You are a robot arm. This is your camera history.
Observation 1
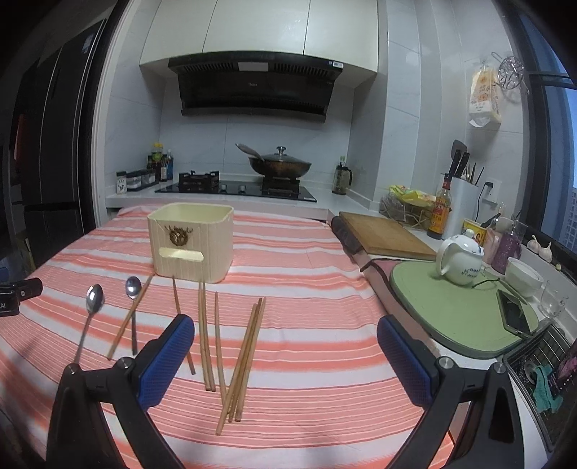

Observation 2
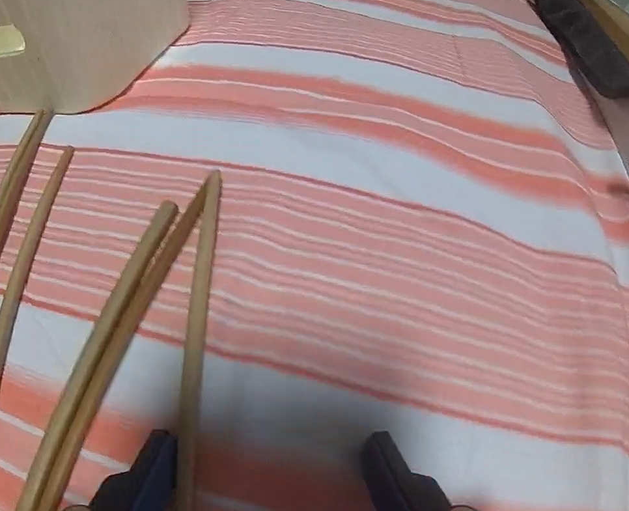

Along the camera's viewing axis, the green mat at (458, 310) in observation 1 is 266 mm out.
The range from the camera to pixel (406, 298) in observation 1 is 296 mm.
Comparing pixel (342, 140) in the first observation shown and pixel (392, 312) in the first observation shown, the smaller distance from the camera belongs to pixel (392, 312) in the first observation shown.
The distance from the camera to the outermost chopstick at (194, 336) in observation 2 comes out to 127 mm.
